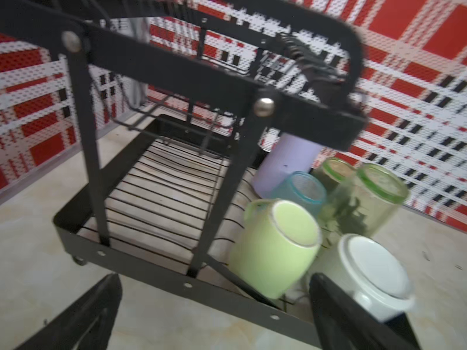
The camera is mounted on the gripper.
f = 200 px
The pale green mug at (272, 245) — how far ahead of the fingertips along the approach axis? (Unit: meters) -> roughly 0.088 m
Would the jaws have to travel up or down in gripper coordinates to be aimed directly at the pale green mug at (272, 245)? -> down
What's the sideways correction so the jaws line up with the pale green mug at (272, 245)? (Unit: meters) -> right 0.062 m
